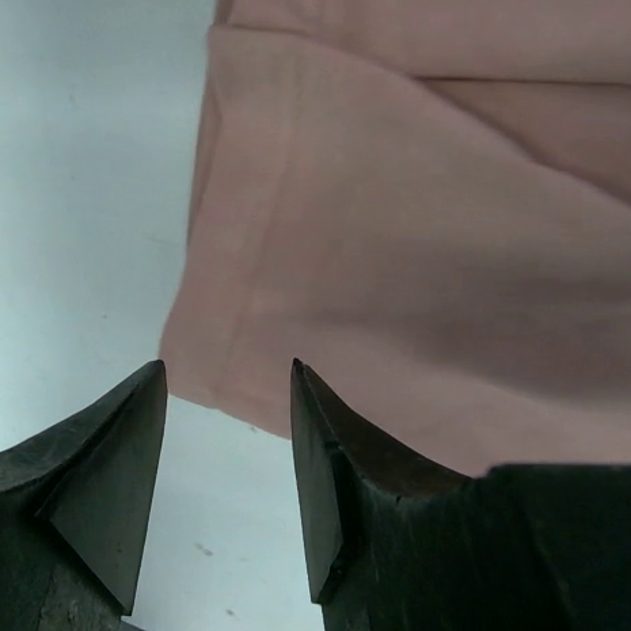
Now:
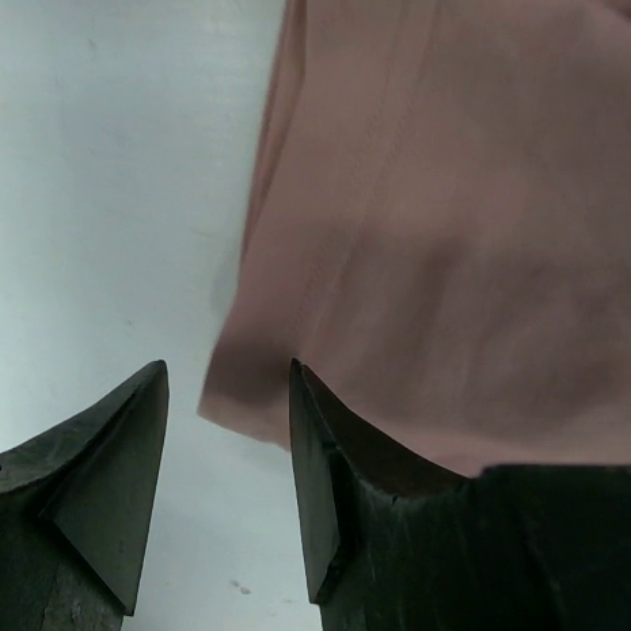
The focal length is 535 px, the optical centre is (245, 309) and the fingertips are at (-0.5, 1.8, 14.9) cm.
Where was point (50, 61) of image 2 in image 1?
[41, 111]
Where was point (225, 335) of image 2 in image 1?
[175, 320]
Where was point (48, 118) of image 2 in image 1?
[39, 154]
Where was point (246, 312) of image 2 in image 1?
[188, 301]
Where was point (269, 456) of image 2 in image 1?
[215, 422]
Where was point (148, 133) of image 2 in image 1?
[115, 165]
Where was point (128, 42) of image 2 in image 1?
[99, 97]
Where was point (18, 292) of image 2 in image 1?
[16, 295]
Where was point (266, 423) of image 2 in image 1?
[211, 392]
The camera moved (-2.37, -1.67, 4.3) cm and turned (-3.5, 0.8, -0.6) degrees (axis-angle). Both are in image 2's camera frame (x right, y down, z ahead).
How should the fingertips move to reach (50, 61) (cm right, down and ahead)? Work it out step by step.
In image 1: (41, 111)
Lens distortion: small
Corrected for the turn = (41, 111) rotated by (3.5, -0.8, 0.6) degrees = (29, 69)
Parallax in x = 29 - 50 = -21 px
Pixels from centre = 29 - 245 = -216 px
Depth = (focal length × move right - pixels from centre × move ahead) / parallax = (535 × (-2.37) - (-216) × 4.3) / (-21) = (-1267.95 - (-928.8)) / (-21) = -339.15 / (-21) = 16.1 cm
Right of the camera = (x - centre x) × depth / focal length = (50 - 245) × 16.1 / 535 = -5.9 cm
Down from the camera = (y - centre y) × depth / focal length = (61 - 309) × 16.1 / 535 = -7.5 cm
Offset = (right, down, depth) - fingertips = (-5.9, -7.5, 16.1) - (-0.5, 1.8, 14.9) = (-5.4, -9.3, 1.2) cm
Between the fingers? no
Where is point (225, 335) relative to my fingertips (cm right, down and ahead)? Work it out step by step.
In image 1: (175, 320)
Lens distortion: small
Corrected for the turn = (175, 320) rotated by (3.5, -0.8, 0.6) degrees = (167, 287)
Parallax in x = 167 - 225 = -58 px
Pixels from centre = 167 - 245 = -78 px
Depth = (focal length × move right - pixels from centre × move ahead) / parallax = (535 × (-2.37) - (-78) × 4.3) / (-58) = (-1267.95 - (-335.4)) / (-58) = -932.55 / (-58) = 16.1 cm
Right of the camera = (x - centre x) × depth / focal length = (225 - 245) × 16.1 / 535 = -0.6 cm
Down from the camera = (y - centre y) × depth / focal length = (335 - 309) × 16.1 / 535 = 0.8 cm
Offset = (right, down, depth) - fingertips = (-0.6, 0.8, 16.1) - (-0.5, 1.8, 14.9) = (-0.1, -1.0, 1.2) cm
Between the fingers? no
